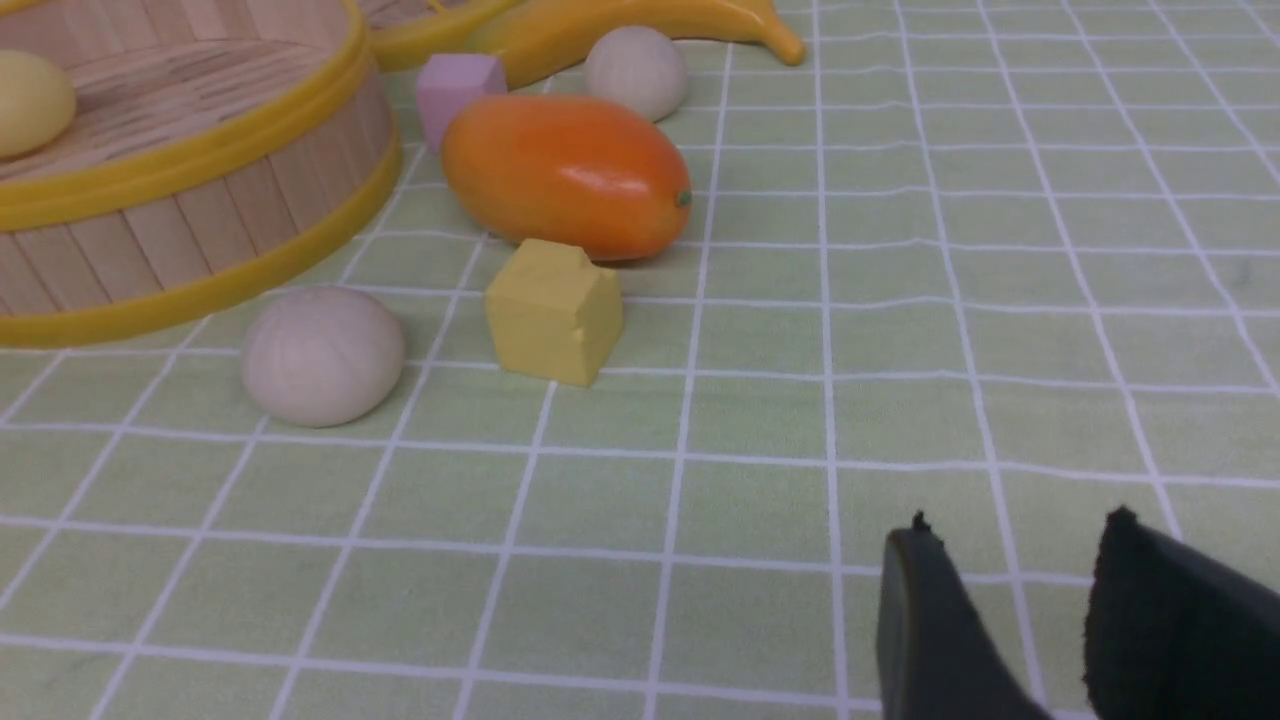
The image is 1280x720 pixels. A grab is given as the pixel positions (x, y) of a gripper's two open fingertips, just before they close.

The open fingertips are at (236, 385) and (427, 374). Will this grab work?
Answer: Yes

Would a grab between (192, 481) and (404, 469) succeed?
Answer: No

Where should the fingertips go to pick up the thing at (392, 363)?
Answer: [[222, 419], [436, 339]]

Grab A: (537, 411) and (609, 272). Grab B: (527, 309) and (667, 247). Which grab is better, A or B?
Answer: A

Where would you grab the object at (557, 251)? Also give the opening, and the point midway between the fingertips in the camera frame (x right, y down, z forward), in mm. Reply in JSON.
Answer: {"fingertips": [[482, 289], [653, 385]], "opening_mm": 88, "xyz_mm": [-35, -15, 328]}

